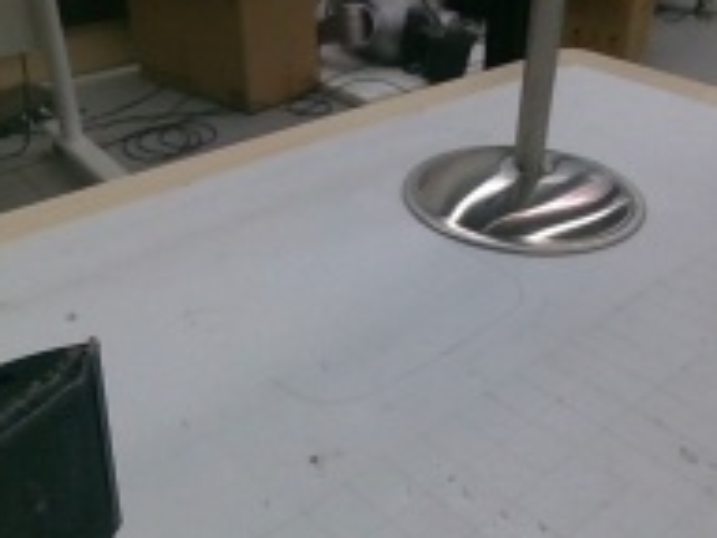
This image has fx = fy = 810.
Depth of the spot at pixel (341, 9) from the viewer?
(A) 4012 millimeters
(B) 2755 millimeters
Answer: (B) 2755 millimeters
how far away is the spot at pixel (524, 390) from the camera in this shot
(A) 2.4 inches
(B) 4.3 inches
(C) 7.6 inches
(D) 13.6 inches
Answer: (D) 13.6 inches
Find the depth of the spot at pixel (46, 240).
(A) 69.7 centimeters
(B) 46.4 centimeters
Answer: (B) 46.4 centimeters
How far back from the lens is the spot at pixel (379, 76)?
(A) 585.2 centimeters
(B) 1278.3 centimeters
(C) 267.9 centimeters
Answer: (C) 267.9 centimeters
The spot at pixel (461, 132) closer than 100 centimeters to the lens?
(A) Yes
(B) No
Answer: (A) Yes
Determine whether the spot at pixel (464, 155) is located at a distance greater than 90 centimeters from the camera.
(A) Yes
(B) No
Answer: (B) No
